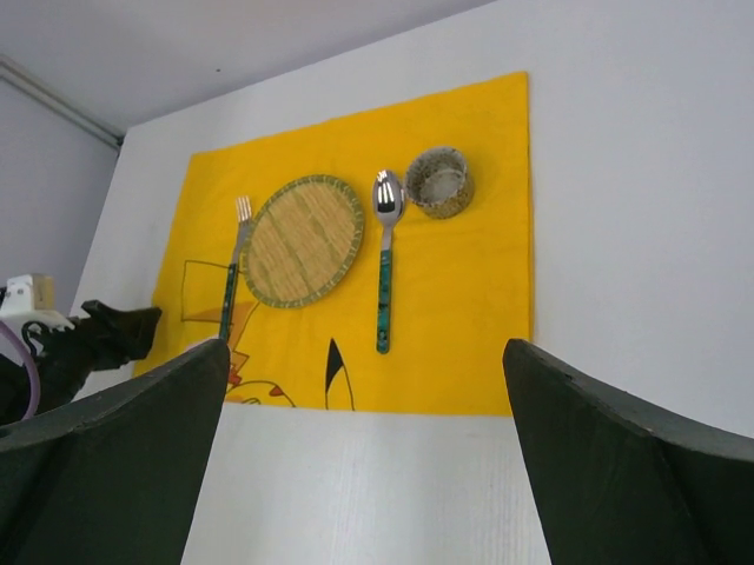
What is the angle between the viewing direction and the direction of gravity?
Roughly 34 deg.
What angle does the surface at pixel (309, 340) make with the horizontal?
Roughly 2 deg.
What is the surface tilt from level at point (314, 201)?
Roughly 4 deg.
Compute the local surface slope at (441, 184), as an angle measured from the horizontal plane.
Roughly 4 deg.
